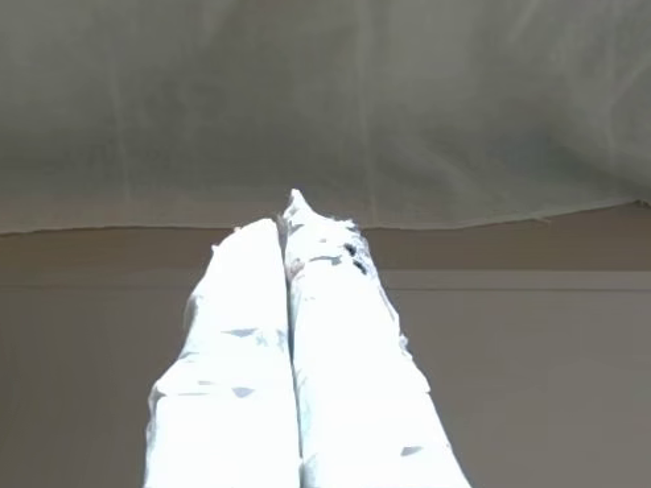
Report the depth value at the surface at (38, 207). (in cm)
47.2

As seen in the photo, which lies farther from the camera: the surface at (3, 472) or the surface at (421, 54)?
surface at (3, 472)

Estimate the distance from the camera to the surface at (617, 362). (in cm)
52.7

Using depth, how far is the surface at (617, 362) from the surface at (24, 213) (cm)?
36.0

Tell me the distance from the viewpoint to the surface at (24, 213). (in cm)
47.1

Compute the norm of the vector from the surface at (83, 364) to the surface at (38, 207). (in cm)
9.8

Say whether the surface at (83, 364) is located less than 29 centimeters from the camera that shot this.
No.

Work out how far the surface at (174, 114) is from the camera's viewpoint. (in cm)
48.3

